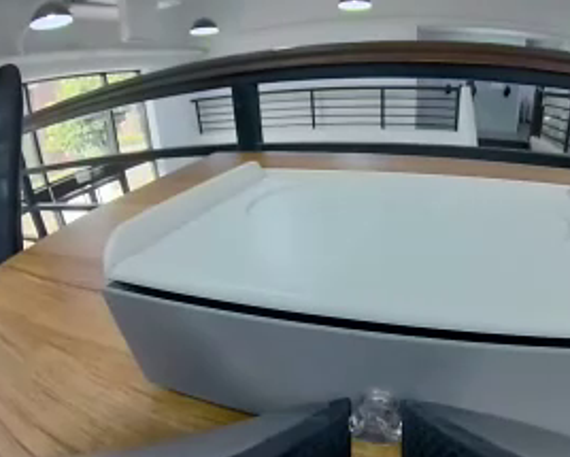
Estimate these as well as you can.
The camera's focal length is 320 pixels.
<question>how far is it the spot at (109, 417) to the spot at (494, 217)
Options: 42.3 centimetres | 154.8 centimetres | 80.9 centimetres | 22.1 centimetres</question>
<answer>22.1 centimetres</answer>
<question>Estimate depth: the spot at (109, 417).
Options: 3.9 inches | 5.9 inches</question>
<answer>5.9 inches</answer>
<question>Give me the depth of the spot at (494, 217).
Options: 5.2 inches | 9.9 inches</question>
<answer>5.2 inches</answer>
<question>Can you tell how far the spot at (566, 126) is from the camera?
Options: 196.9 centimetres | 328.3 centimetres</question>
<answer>328.3 centimetres</answer>
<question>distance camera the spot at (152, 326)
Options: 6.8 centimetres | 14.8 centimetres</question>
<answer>14.8 centimetres</answer>
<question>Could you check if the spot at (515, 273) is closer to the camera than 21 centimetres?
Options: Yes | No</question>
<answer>Yes</answer>
